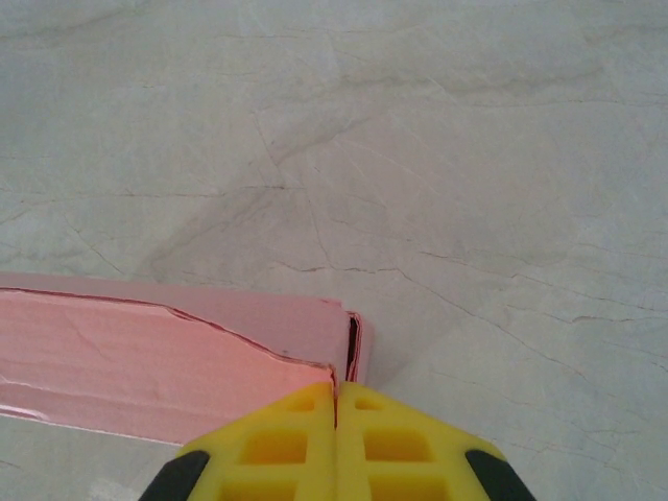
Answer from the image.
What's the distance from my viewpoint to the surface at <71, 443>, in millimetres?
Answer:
Roughly 215 mm
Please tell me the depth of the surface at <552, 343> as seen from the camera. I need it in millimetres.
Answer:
Roughly 201 mm
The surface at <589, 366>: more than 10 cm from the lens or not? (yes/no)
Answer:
Yes
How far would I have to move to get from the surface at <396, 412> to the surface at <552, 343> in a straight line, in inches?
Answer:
Roughly 6 in
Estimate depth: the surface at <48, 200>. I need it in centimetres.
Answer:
Roughly 26 cm
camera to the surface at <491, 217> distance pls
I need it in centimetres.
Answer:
Roughly 22 cm
